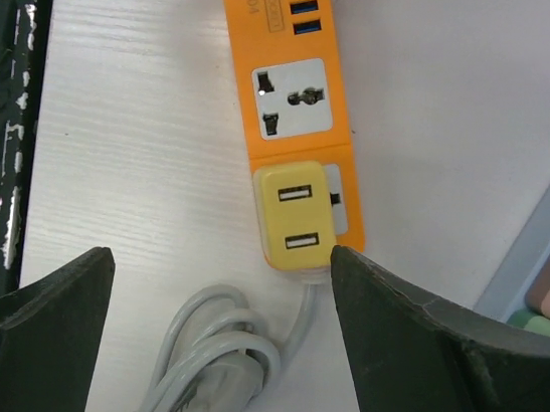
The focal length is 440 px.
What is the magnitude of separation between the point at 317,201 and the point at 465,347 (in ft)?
0.318

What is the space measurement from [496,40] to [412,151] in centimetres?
7.0

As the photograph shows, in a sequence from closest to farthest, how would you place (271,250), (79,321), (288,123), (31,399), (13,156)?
(31,399), (79,321), (271,250), (288,123), (13,156)

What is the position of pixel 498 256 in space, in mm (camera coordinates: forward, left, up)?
(247, -118, -27)

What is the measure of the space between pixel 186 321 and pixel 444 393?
0.184m

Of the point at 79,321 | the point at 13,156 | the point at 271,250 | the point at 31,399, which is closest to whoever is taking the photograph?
the point at 31,399

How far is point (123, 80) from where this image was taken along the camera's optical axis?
0.228 meters

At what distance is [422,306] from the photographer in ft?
0.311

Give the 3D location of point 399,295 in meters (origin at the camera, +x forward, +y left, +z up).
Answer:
(0.101, -0.028, -0.020)

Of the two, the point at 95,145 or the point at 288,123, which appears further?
the point at 95,145

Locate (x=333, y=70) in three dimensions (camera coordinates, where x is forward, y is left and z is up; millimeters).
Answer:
(204, -26, 62)

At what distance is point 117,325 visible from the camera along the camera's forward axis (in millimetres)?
238

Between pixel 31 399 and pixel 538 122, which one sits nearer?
pixel 31 399

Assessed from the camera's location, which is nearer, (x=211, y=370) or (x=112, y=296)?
(x=211, y=370)

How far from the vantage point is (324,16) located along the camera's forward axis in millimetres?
203

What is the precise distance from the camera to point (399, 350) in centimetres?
9.3

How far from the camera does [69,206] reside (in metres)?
0.231

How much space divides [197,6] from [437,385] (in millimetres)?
215

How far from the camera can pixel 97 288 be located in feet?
0.412

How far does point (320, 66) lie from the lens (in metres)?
0.204

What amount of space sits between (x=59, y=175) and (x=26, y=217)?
0.103 feet

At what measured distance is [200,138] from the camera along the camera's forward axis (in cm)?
23.3

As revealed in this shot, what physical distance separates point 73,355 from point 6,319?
3.2cm
